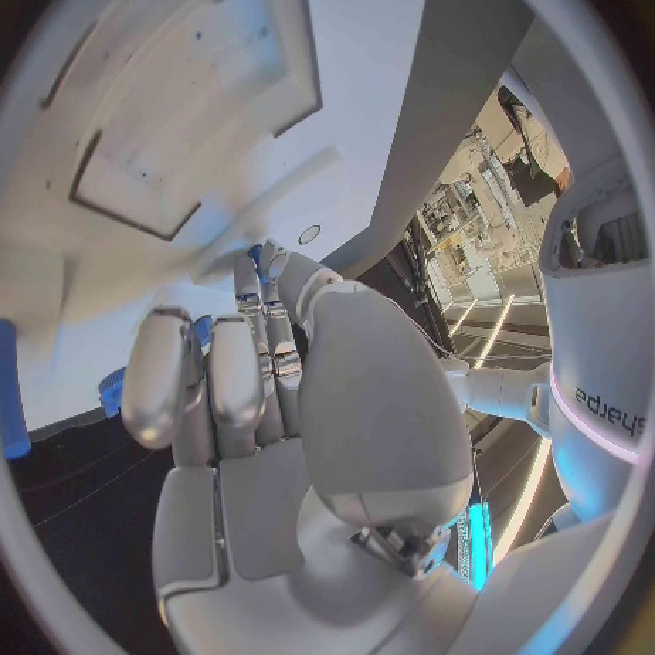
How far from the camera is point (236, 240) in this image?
0.11 meters

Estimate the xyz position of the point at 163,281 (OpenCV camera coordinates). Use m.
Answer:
(-0.097, -0.022, 0.088)

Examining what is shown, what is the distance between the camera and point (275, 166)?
3.11 inches

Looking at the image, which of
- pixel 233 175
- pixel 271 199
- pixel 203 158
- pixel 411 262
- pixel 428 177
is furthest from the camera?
pixel 411 262

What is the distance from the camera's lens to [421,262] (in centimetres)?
64.7

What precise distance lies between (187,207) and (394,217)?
0.33 meters

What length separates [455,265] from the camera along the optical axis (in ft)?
9.53

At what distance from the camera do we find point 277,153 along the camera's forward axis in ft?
0.24

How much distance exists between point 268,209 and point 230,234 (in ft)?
0.09

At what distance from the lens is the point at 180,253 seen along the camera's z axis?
3.26 inches

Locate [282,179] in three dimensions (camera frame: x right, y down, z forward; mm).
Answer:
(-23, -64, 90)

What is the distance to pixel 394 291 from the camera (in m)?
0.70

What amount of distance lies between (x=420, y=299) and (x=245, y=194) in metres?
0.72

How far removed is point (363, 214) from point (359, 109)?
14.2 centimetres

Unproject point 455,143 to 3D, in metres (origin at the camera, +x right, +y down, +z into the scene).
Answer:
(0.167, -0.186, 0.171)

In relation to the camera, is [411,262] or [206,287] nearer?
[206,287]

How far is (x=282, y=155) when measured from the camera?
76mm

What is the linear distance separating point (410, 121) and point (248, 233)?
5.25 inches

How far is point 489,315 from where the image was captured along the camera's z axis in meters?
3.30

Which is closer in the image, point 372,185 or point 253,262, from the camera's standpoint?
point 253,262

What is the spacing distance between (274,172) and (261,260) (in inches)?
1.87

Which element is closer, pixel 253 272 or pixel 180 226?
pixel 180 226

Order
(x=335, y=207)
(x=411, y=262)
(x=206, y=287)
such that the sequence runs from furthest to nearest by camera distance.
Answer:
(x=411, y=262) > (x=335, y=207) > (x=206, y=287)
